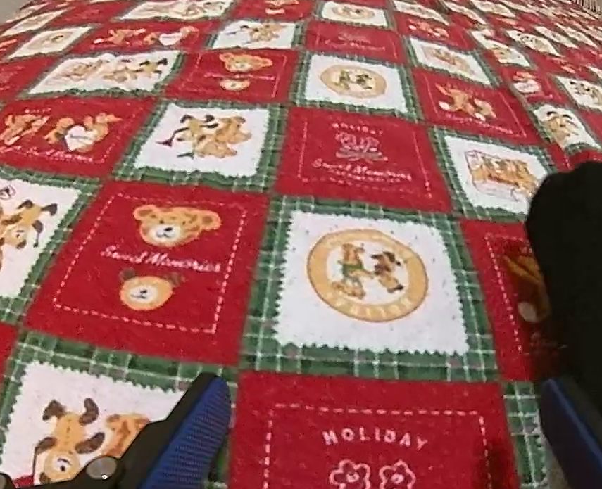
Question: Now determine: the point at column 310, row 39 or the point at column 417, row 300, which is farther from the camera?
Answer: The point at column 310, row 39

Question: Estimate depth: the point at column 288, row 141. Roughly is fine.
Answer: 250 mm

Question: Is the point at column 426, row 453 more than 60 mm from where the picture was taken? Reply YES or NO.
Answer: YES

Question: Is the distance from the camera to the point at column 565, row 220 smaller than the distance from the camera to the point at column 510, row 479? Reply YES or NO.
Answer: NO

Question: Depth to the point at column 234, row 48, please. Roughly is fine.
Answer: 354 mm

